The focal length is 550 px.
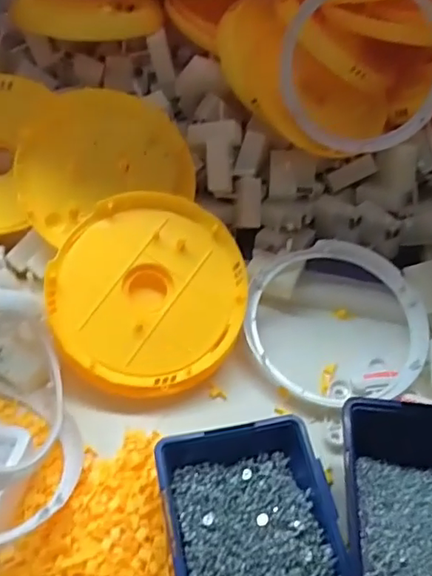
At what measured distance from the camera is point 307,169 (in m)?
0.647

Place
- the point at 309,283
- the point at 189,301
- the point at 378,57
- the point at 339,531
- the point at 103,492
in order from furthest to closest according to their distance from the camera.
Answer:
the point at 378,57, the point at 309,283, the point at 189,301, the point at 103,492, the point at 339,531

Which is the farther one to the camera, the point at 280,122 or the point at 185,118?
the point at 185,118

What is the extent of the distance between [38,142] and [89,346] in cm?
22.8

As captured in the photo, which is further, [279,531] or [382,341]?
[382,341]

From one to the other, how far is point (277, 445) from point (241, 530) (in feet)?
0.249

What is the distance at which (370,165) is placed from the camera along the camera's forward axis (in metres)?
0.659

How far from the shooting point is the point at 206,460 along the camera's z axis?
44.8 centimetres

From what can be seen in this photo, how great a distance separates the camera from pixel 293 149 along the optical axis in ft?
2.151

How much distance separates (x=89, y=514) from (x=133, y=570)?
53mm

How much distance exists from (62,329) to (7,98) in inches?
11.88

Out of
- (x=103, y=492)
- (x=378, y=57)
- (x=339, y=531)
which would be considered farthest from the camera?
(x=378, y=57)

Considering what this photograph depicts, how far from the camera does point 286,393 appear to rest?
0.536 m

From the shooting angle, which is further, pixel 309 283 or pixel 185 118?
pixel 185 118

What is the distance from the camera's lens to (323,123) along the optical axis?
0.678 m

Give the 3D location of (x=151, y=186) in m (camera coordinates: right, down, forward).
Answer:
(-0.070, -0.111, 0.604)

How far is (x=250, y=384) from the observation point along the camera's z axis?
21.61 inches

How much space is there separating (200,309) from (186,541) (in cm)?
21.7

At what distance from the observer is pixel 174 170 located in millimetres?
607

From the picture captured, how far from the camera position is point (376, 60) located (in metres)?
0.715

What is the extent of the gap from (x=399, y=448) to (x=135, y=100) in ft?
1.476

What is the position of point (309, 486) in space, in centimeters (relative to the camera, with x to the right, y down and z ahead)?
(7.4, 15.6, 43.6)

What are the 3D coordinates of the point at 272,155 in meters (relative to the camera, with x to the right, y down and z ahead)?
(0.068, -0.160, 0.664)
